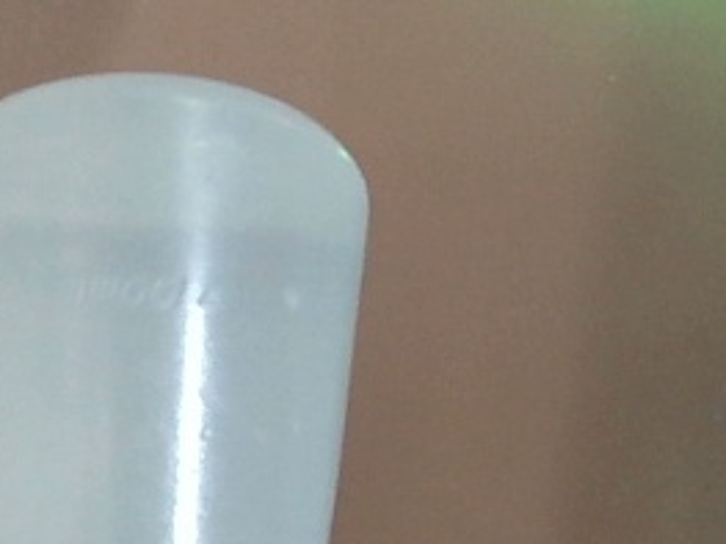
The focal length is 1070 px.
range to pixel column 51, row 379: 13 cm
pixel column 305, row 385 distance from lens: 15 cm
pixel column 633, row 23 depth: 45 cm
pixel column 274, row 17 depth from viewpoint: 31 cm
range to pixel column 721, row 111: 52 cm
